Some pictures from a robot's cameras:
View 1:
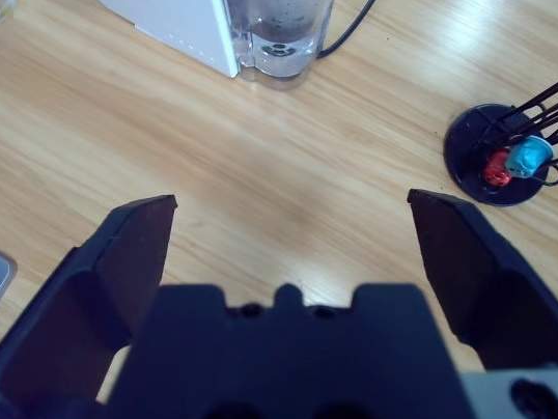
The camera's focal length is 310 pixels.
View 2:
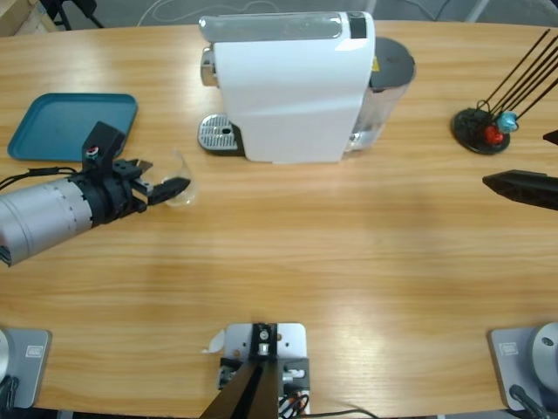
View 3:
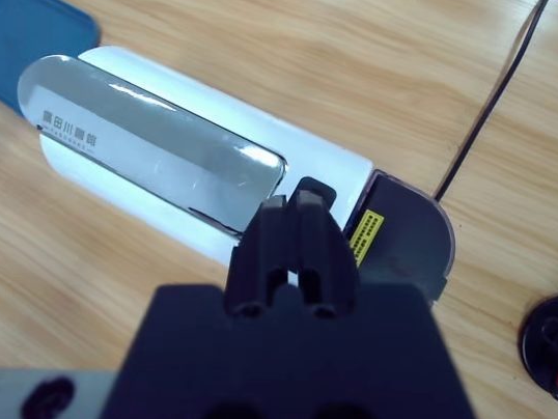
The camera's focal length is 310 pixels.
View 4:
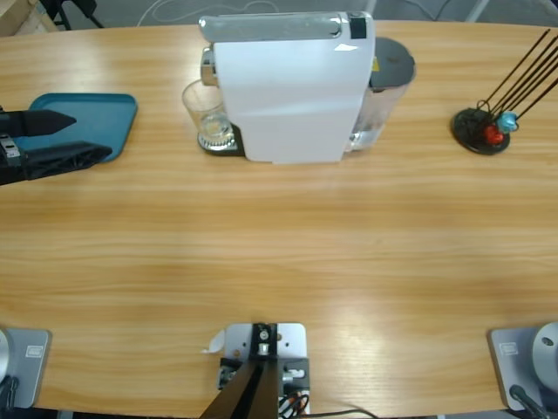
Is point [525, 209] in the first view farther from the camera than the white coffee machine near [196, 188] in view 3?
Yes.

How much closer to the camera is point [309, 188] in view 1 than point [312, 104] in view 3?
7.1 centimetres.

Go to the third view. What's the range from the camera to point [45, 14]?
45.9 centimetres.

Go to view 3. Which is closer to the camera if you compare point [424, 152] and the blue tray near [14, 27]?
Point [424, 152].

